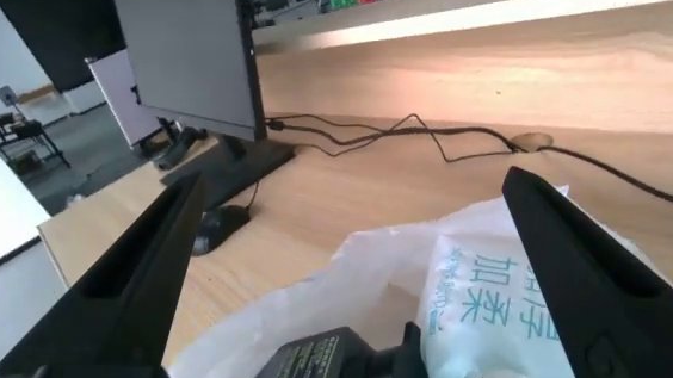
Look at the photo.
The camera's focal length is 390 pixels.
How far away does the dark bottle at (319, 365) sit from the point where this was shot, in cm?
About 20.0 cm.
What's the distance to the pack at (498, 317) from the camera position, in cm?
Looks like 20.7 cm.
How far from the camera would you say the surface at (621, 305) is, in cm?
7.5 cm, roughly.
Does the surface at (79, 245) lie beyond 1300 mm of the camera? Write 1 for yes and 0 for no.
0
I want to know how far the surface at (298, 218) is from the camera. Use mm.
481 mm, roughly.
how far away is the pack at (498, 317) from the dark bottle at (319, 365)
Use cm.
Best guess: 9.8 cm.
